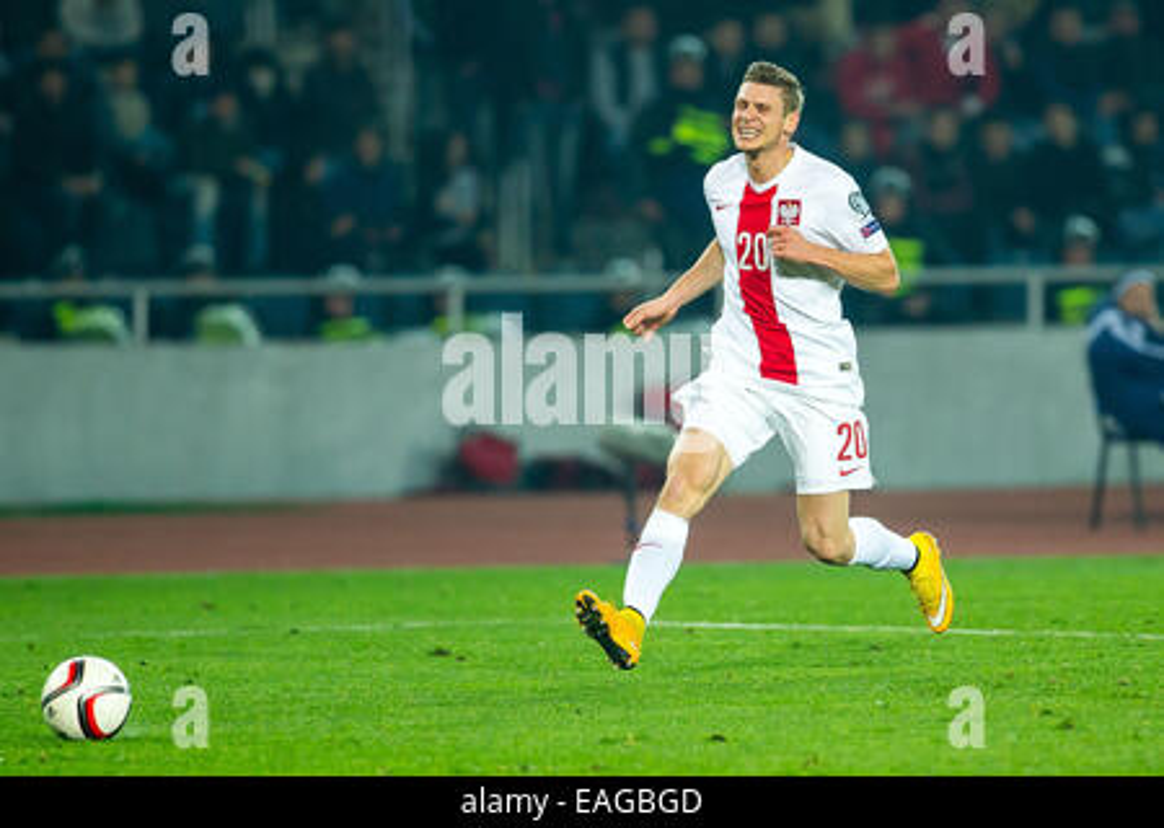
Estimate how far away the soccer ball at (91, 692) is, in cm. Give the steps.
Edge pixels: (40, 697), (132, 697)
Actual size ≈ 28.6 cm
Size in pixels = 132 − 40 = 92 px
Focal length ≈ 2610 px
Depth = focal length × actual size / size in pixels = 2610 × 28.6 / 92 = 811.4 cm
